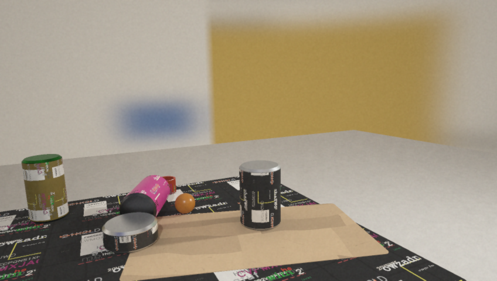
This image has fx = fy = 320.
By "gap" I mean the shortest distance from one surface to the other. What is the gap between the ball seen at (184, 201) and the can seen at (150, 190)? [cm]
2.1
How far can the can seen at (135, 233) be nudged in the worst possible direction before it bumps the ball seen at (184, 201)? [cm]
7.2
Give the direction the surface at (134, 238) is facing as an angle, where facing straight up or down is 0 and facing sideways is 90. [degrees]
90
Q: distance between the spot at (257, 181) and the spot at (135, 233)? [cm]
20.7
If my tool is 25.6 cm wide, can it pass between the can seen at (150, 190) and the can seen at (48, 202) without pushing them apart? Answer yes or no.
no
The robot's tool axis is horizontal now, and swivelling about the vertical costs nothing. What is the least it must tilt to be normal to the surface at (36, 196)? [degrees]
0
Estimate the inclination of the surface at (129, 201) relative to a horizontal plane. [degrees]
90
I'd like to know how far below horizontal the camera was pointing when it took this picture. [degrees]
10
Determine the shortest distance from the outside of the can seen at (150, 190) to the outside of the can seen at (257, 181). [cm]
14.9
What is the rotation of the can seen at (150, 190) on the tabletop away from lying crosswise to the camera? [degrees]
88
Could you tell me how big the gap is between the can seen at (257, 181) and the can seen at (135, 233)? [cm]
14.4
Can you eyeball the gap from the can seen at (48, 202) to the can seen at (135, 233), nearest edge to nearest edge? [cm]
15.2
